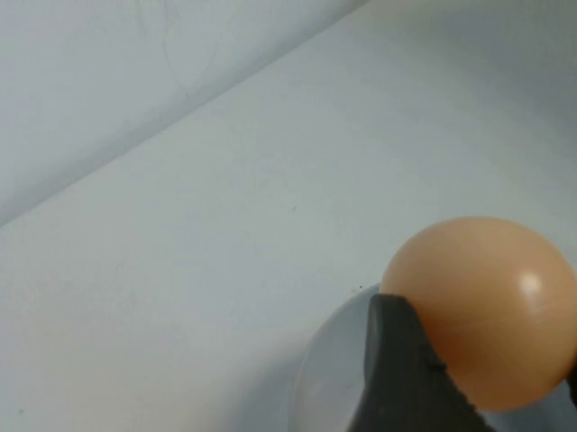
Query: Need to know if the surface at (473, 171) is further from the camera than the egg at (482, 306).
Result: yes
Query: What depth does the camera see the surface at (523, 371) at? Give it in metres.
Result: Approximately 0.111 m.
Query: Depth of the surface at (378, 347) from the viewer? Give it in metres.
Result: Roughly 0.090 m.
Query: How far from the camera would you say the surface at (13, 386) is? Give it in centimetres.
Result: The surface at (13, 386) sits about 33.9 cm away.
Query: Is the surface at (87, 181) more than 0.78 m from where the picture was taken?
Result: no
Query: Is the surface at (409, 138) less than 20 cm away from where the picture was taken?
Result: no
